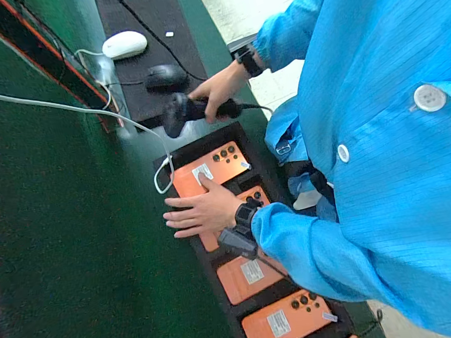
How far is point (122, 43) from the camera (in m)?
0.617
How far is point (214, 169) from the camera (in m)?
0.560
